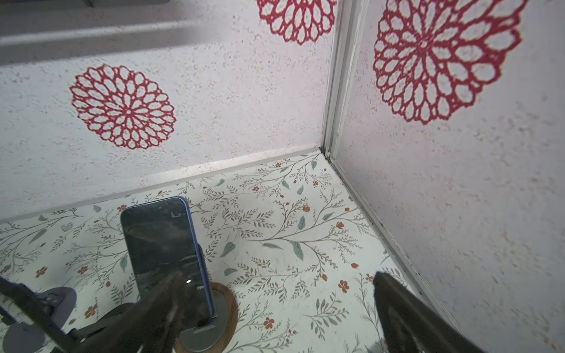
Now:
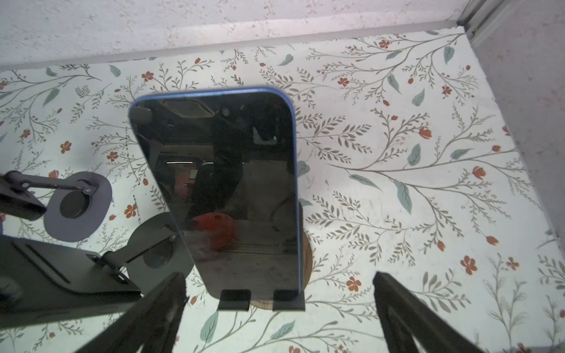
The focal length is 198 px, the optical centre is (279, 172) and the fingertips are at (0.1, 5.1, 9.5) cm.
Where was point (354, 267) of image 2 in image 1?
[268, 309]
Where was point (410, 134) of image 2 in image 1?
[298, 211]
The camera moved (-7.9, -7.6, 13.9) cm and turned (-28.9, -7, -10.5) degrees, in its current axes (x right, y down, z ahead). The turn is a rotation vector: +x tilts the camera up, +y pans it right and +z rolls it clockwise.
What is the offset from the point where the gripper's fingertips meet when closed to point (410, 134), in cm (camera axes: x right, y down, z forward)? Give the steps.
Same point in image 1: (298, 211)
Lens distortion: small
With the camera's turn undone = (298, 211) rotated by (28.9, 7, 10.5) degrees = (326, 114)
Shift in x = 326 - 410 = -84 px
Pixels from centre = 326 - 279 = 47 px
Depth = (focal length · move right - pixels from centre · move ahead) / shift = (198 · (-7.9) - 47 · 13.9) / (-84) = (-1564.2 - 653.3) / (-84) = -2217.5 / (-84) = 26.4 cm
Right of the camera ≈ 17.6 cm
Down from the camera ≈ -4.8 cm
From the fingertips = (right, down, depth) - fingertips = (17.6, -4.8, 26.4) - (0.1, 5.1, 9.5) = (17.5, -9.9, 16.9) cm
Between the fingers? no
